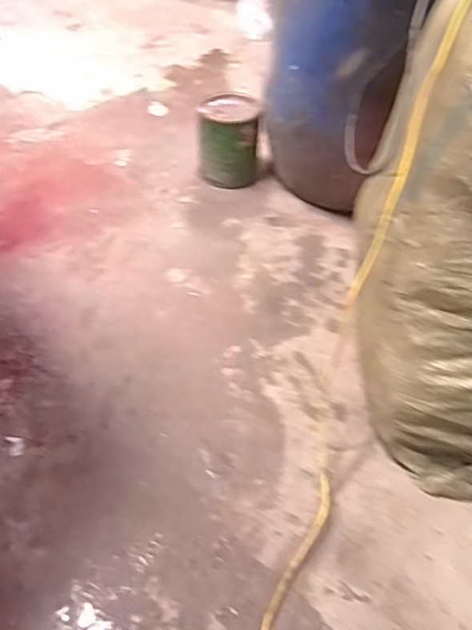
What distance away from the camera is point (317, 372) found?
1097mm

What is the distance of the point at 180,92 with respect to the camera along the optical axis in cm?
169.7

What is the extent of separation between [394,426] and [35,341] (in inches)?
26.79

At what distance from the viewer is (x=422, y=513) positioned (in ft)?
3.08

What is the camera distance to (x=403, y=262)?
0.90 meters

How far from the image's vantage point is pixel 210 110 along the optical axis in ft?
4.29

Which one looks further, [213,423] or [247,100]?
[247,100]

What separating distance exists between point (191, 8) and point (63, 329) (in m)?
1.57

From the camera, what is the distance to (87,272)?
47.64 inches

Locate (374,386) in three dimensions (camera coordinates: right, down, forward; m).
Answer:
(0.239, 0.121, 0.982)

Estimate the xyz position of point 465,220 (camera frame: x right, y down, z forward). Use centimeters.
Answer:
(33.0, -13.8, 80.0)

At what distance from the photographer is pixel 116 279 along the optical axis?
1.20 m

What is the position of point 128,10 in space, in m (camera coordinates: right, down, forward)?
(-0.415, -1.179, 2.022)

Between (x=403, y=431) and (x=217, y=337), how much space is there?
0.39 metres

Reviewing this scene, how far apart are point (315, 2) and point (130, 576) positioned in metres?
1.00

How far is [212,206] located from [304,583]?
86.3 cm

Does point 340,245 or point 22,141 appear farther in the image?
point 22,141

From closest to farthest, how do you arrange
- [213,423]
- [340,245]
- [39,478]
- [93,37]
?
1. [39,478]
2. [213,423]
3. [340,245]
4. [93,37]

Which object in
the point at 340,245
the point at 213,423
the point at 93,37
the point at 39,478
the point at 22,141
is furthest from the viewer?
the point at 93,37

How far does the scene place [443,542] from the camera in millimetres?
906

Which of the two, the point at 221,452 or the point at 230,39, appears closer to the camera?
the point at 221,452

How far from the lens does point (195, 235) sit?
1.30 metres

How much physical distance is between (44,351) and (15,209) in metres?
0.43
